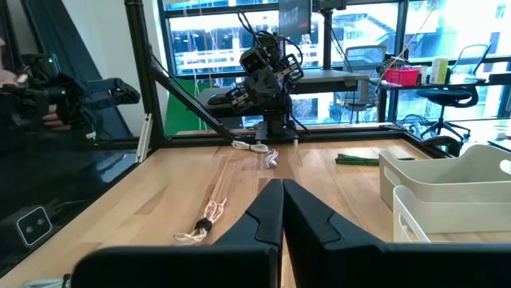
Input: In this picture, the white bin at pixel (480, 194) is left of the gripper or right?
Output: Right.
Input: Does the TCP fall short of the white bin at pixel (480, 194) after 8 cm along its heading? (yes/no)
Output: Yes.
